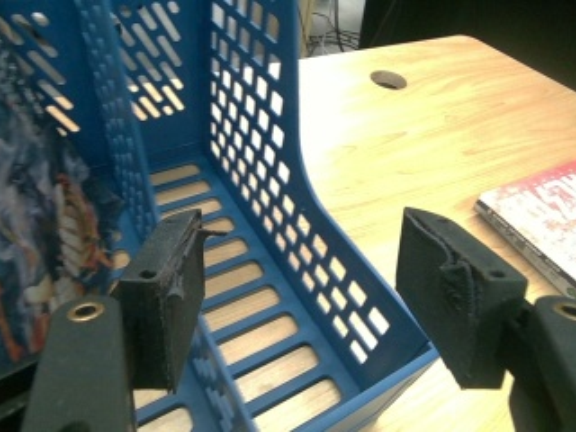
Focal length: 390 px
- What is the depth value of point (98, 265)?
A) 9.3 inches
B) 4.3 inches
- A)
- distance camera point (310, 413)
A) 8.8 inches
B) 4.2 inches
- A)
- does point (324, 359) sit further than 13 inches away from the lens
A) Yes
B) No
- B)
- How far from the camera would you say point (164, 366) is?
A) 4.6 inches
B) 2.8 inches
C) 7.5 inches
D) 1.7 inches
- B)
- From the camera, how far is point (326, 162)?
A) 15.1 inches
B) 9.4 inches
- A)
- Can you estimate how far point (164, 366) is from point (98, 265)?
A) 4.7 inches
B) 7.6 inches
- B)
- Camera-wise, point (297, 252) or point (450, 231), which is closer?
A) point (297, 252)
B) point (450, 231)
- B)
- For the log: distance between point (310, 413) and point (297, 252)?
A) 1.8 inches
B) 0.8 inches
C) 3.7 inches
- C)
